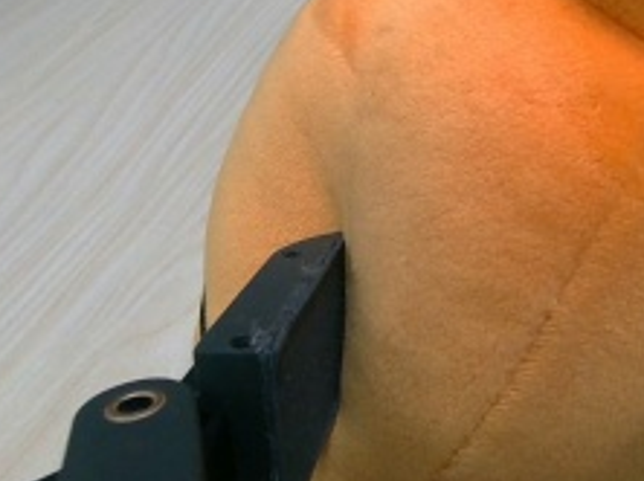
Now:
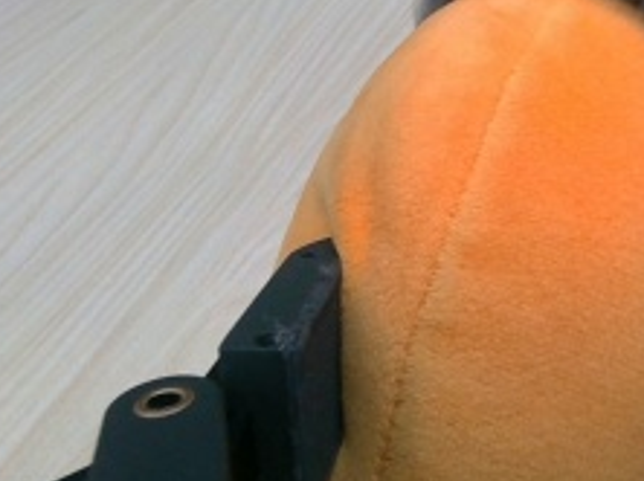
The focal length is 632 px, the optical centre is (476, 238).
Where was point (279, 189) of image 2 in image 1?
[184, 215]
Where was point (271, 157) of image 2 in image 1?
[176, 184]
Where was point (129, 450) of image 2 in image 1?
on the gripper
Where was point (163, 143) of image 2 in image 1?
[57, 179]
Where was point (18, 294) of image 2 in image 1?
out of view
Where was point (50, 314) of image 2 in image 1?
out of view
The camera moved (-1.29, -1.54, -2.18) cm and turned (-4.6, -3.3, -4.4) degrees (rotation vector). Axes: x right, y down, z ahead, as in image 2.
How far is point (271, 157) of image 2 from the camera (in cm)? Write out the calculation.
Match in image 1: (176, 184)
Lens distortion: small
With the camera's turn undone = (176, 184) rotated by (4.6, 3.3, 4.4) degrees = (223, 113)
Disparity in x = 223 - 271 = -48 px
Pixels from centre = 223 - 476 = -253 px
Depth = (focal length * move right - pixels from centre * move ahead) / disparity = (632 * (-1.29) - (-253) * (-2.18)) / (-48) = (-815.28 - 551.54) / (-48) = -1366.82 / (-48) = 28.5 cm
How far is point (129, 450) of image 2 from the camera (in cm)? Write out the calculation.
Match in image 1: it moves with the camera, so can't triangulate
Depth ~ 5.4 cm
